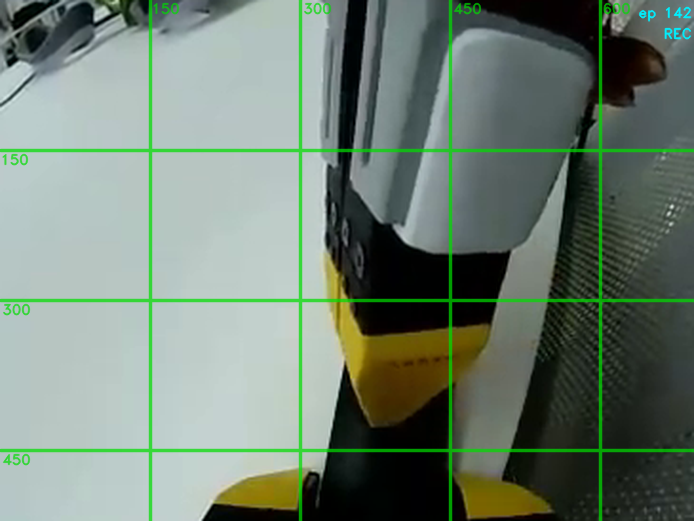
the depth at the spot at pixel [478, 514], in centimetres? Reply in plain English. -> Measured from the camera, the spot at pixel [478, 514] is 7.6 centimeters away.
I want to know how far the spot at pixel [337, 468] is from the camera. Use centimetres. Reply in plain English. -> The z-distance from the camera to the spot at pixel [337, 468] is 11.2 centimeters.
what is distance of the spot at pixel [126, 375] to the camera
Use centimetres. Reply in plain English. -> The distance between the lens and the spot at pixel [126, 375] is 14.9 centimeters.
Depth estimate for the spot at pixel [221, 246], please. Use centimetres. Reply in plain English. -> The depth of the spot at pixel [221, 246] is 18.8 centimeters.
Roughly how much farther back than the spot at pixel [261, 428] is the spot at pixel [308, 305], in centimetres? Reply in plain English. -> The range offset of the spot at pixel [308, 305] beyond the spot at pixel [261, 428] is 3.0 centimeters.
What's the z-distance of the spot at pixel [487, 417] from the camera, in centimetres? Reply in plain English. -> The image puts the spot at pixel [487, 417] at a depth of 12.8 centimeters.
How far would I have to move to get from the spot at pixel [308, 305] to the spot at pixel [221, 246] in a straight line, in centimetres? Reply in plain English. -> The direct distance between the spot at pixel [308, 305] and the spot at pixel [221, 246] works out to 5.8 centimeters.
